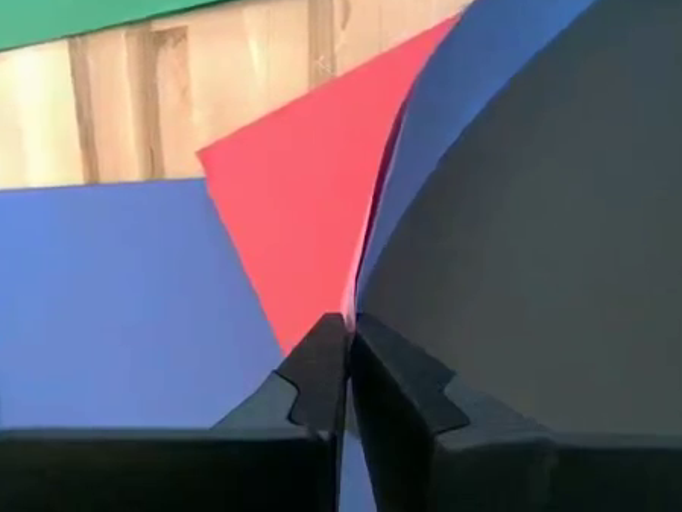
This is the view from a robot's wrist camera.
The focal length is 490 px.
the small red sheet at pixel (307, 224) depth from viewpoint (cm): 27.2
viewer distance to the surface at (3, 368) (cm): 34.9
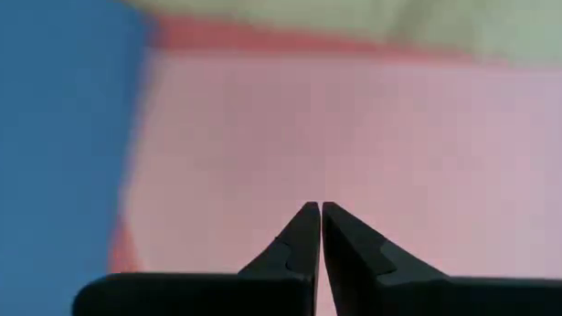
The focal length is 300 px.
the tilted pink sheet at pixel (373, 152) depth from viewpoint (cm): 13.0
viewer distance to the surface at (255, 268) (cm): 5.9
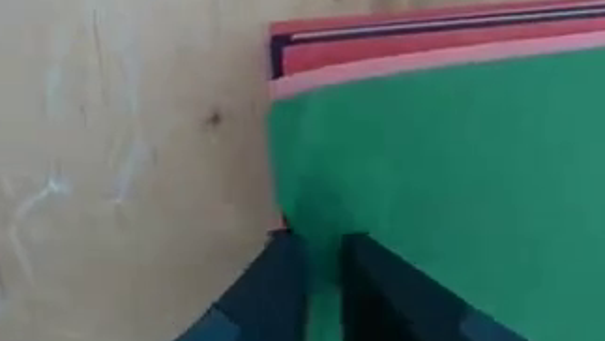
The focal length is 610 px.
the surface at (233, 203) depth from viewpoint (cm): 10.7
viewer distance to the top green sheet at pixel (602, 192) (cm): 11.3
